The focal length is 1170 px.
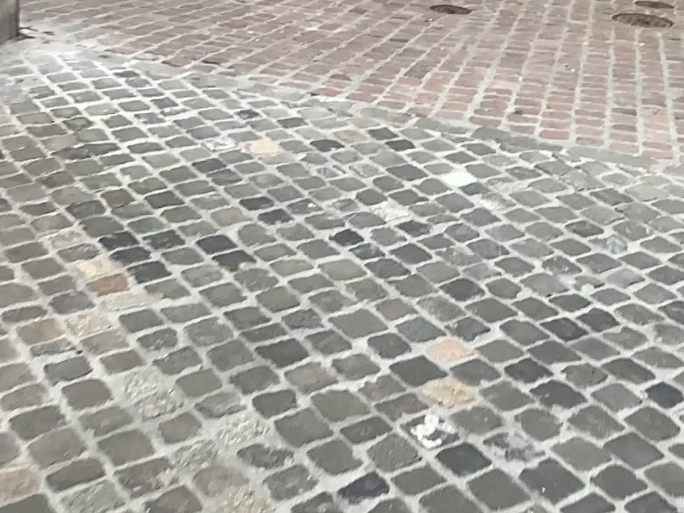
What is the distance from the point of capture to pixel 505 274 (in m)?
2.89

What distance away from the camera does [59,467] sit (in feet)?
7.17

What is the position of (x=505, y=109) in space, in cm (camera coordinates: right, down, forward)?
(57, -51, 406)

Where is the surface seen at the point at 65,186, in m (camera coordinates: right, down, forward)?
(-0.77, -0.19, 3.29)

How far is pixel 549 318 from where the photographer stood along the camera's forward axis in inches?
107

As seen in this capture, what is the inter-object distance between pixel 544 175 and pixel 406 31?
1.72 m

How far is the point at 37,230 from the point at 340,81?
1.52 metres

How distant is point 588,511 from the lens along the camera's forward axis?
2093mm

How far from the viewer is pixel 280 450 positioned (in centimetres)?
224

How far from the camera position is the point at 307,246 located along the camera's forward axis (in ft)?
9.77

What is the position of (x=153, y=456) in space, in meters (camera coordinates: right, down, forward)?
(-0.36, 0.38, 2.22)

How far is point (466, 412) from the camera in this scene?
93.1 inches

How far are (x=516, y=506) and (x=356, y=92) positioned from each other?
2.28m

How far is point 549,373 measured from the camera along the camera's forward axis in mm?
2502

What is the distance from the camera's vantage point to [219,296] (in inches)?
108
